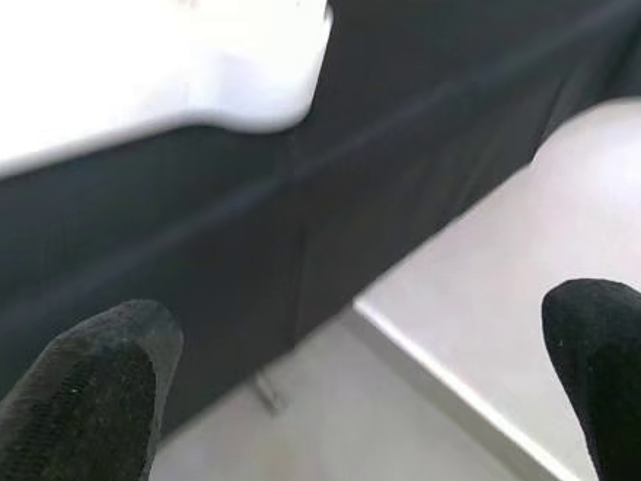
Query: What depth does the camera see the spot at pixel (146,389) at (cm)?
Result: 8.3 centimeters
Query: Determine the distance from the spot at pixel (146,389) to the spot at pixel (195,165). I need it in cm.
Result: 17.5 centimeters
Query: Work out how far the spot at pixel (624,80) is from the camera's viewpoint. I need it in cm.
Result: 58.0 centimeters
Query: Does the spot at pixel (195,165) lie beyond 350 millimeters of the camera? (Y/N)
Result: N
